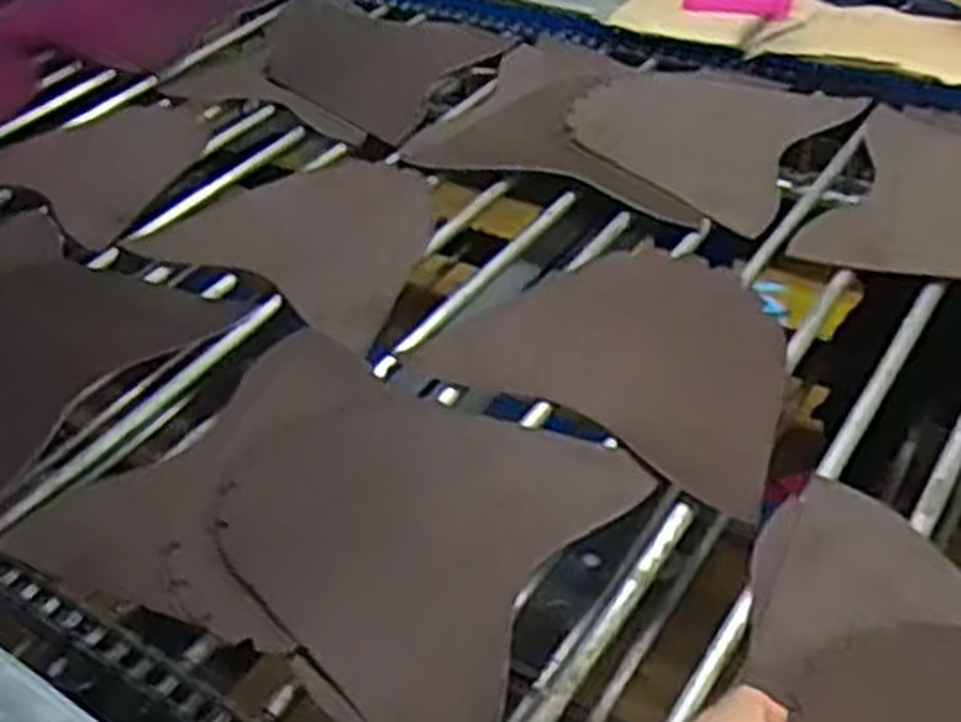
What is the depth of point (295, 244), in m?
0.88
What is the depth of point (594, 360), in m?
0.73
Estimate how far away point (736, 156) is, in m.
0.93
